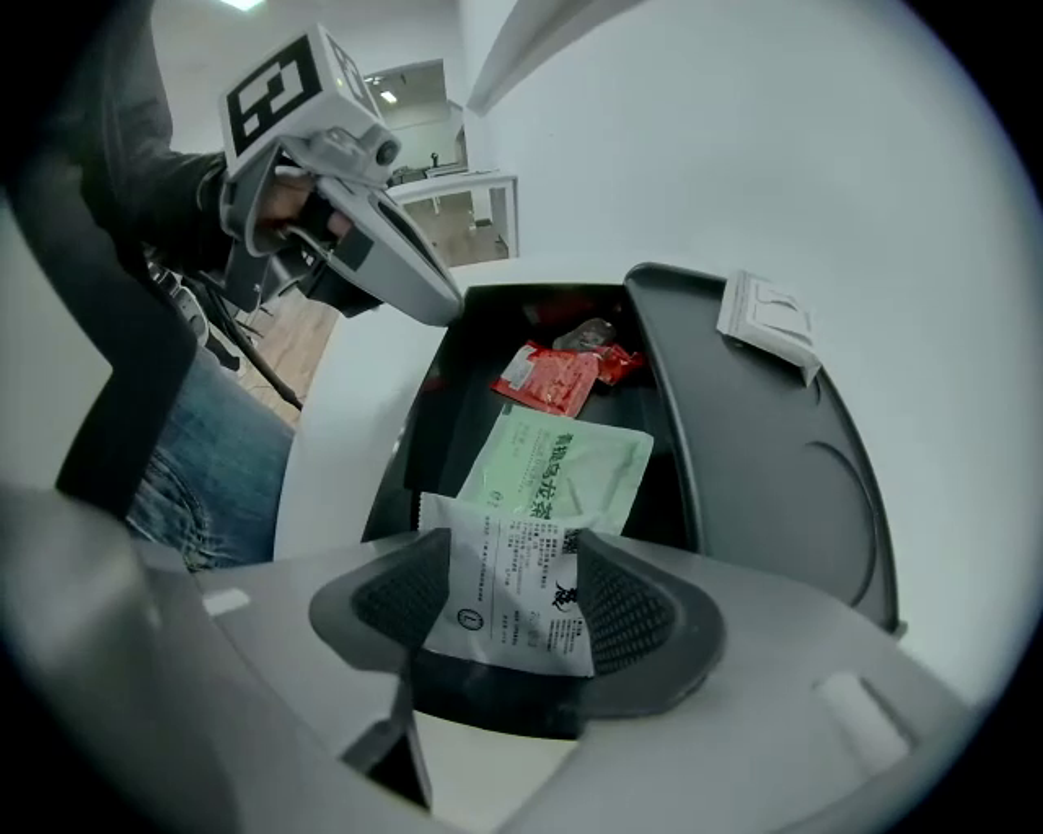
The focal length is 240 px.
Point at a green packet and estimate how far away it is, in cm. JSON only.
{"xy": [561, 468], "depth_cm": 13.7}
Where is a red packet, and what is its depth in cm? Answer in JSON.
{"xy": [551, 378], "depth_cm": 18.0}
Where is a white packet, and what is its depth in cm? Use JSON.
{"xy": [514, 579], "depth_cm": 9.7}
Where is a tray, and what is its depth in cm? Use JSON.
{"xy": [668, 427], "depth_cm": 9.5}
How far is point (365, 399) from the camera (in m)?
0.20
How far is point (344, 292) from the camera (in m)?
0.14
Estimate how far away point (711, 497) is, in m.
0.07
